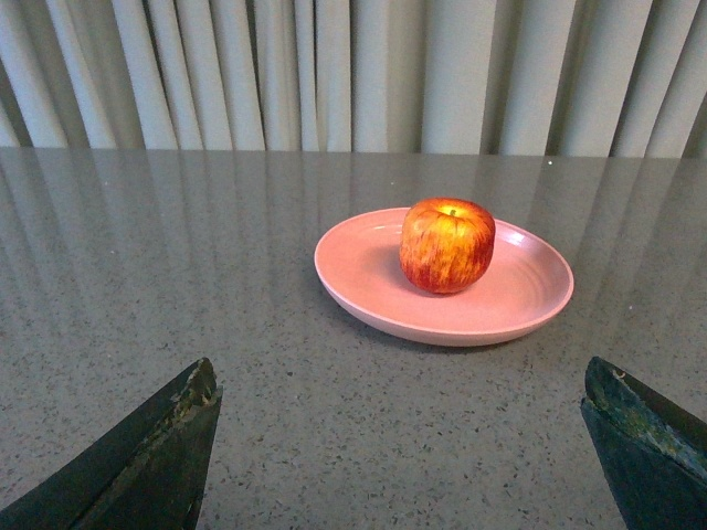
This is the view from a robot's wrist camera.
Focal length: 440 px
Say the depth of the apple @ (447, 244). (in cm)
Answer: about 29.7 cm
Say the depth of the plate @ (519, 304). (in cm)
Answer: about 32.4 cm
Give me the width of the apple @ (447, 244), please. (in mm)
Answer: about 66 mm
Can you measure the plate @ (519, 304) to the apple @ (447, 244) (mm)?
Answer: about 78 mm
